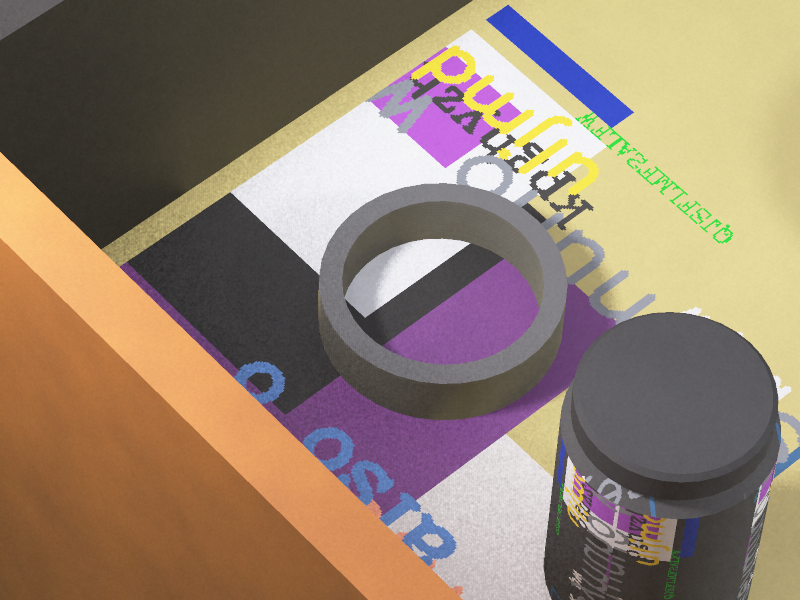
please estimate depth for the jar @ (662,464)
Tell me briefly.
Around 3.9 ft.
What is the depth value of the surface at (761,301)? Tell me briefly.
4.5 ft or so.
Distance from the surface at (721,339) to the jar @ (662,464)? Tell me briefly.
~0.2 ft
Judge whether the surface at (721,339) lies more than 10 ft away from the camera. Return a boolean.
False
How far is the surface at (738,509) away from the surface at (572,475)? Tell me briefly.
Roughly 0.2 ft.
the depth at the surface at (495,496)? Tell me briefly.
Estimated at 4.3 ft.
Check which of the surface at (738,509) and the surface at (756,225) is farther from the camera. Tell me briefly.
That would be the surface at (756,225).
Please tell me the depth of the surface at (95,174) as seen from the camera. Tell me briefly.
Looks like 4.4 ft.
